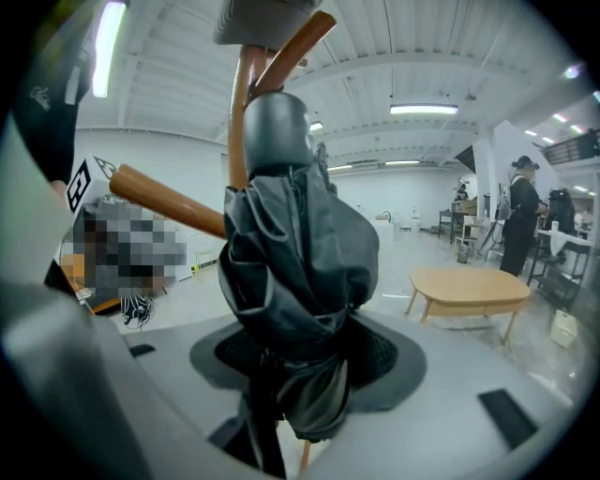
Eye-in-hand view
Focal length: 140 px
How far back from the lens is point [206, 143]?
7.8 ft

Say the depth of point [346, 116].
7.7 ft

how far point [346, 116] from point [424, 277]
10.5 ft

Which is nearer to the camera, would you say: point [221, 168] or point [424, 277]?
point [424, 277]

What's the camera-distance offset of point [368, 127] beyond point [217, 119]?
2.3 ft

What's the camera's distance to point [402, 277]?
5.7 ft

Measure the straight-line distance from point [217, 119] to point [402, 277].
13.8 ft

